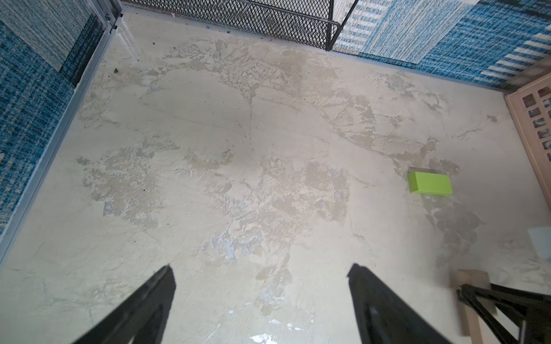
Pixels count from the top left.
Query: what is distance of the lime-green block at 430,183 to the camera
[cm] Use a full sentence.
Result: The z-distance from the camera to the lime-green block at 430,183 is 30.4 cm.
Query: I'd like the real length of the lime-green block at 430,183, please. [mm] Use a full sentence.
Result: Based on the photo, the length of the lime-green block at 430,183 is estimated at 66 mm.
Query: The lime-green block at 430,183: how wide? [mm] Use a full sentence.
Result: The lime-green block at 430,183 is roughly 34 mm across.
